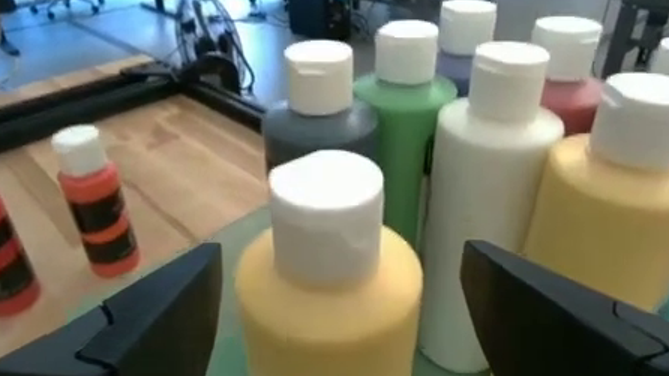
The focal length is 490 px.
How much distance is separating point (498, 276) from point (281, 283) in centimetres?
5.2

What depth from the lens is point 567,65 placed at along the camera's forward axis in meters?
0.214

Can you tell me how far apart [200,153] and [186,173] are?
35 mm

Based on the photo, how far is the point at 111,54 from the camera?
3.095 m

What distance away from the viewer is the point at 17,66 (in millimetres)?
2952

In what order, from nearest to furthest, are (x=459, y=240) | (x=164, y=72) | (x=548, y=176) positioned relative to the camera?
(x=548, y=176) → (x=459, y=240) → (x=164, y=72)

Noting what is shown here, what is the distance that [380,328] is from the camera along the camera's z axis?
113 mm

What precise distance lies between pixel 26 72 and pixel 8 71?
13.9cm

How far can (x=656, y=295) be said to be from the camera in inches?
7.01

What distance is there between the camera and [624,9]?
246.4cm

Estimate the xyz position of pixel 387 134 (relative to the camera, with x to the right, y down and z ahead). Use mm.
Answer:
(23, -24, 217)

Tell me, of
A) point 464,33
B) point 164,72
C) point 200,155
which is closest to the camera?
point 464,33

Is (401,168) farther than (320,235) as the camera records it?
Yes

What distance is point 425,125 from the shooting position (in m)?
0.217

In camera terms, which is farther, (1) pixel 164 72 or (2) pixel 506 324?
(1) pixel 164 72

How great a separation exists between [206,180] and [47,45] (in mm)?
3616

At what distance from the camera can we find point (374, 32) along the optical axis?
3.454m

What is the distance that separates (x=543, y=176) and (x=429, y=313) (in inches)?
3.93

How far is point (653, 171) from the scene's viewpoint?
0.517 ft

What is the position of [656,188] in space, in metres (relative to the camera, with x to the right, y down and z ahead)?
(0.101, 0.000, 0.157)

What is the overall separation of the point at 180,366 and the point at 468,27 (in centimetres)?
21.5

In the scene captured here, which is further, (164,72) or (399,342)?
(164,72)

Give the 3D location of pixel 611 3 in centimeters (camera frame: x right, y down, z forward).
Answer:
(206.6, -138.1, 371.4)
